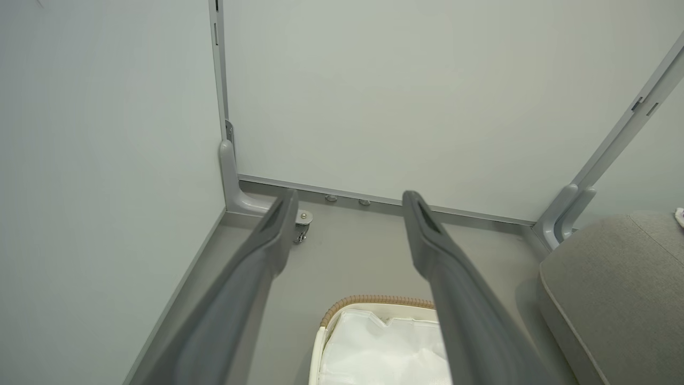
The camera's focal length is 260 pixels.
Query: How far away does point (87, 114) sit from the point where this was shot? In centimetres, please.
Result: 22.6
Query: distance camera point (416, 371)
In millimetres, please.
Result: 433
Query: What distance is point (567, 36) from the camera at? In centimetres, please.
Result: 51.4
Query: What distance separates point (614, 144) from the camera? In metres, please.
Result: 0.660
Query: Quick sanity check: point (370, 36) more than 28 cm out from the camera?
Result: Yes
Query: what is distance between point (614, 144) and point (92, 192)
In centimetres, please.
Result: 105.8
